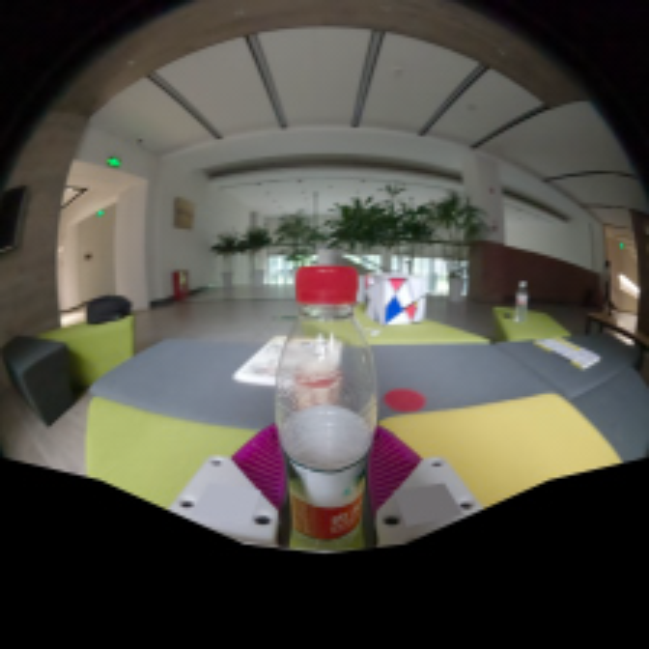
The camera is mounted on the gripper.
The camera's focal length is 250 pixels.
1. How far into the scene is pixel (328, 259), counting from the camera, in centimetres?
Roughly 498.6 cm.
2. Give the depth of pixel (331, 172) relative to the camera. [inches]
Estimated at 214.9 in.
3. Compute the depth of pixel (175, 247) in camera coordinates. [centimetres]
It's 447.6 cm away.
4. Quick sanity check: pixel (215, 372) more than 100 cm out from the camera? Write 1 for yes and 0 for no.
0
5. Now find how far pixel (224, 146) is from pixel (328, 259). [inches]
Estimated: 125.5 in.
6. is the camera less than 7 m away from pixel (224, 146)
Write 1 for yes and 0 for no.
1
